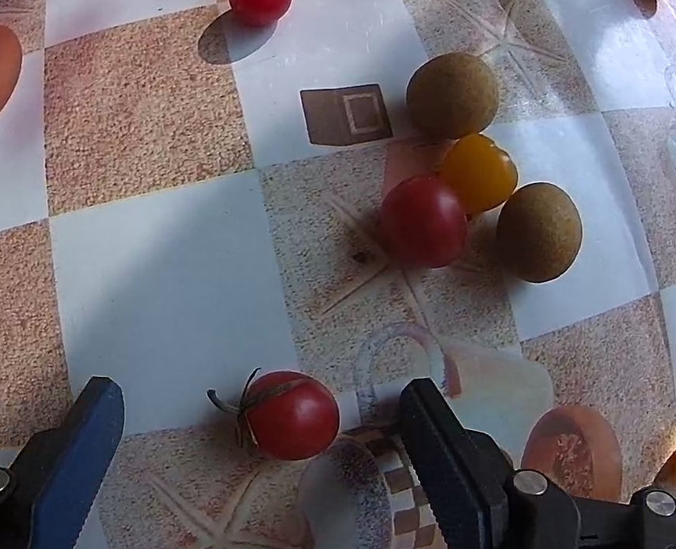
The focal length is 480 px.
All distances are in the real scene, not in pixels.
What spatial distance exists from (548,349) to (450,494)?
6.6 centimetres

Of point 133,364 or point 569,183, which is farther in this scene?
point 569,183

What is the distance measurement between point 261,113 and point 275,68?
17 millimetres

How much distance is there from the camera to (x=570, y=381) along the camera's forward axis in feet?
0.431

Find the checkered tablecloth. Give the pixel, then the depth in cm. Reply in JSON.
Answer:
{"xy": [160, 272], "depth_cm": 12.3}

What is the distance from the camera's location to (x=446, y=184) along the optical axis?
11.9 centimetres

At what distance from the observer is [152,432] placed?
0.115 meters

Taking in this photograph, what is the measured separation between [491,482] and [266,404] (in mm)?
52

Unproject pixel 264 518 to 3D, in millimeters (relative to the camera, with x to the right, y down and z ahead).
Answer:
(-17, 65, 115)

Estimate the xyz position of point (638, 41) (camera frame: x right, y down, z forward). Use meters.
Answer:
(0.136, -0.097, 0.162)

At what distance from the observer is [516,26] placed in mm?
154

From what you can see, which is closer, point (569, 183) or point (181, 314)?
point (181, 314)

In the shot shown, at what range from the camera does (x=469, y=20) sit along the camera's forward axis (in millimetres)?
150

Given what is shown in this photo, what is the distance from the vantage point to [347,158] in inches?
5.31

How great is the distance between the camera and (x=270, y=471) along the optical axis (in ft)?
0.386

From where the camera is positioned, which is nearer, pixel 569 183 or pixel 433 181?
pixel 433 181

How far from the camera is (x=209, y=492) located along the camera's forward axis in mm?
114

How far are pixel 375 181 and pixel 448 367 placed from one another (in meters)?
0.055
